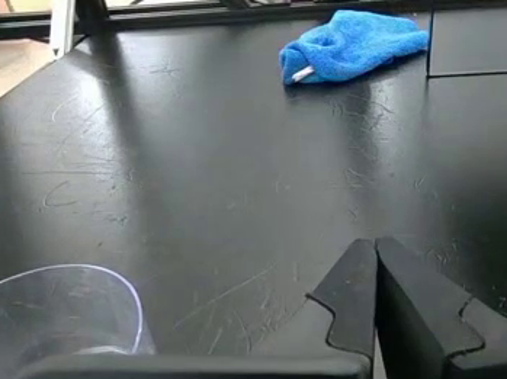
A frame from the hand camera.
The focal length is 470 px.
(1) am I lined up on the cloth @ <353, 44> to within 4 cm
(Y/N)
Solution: Y
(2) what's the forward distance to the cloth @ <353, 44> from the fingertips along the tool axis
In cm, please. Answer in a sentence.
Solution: The approach depth from the fingertips to the cloth @ <353, 44> is about 42.4 cm.
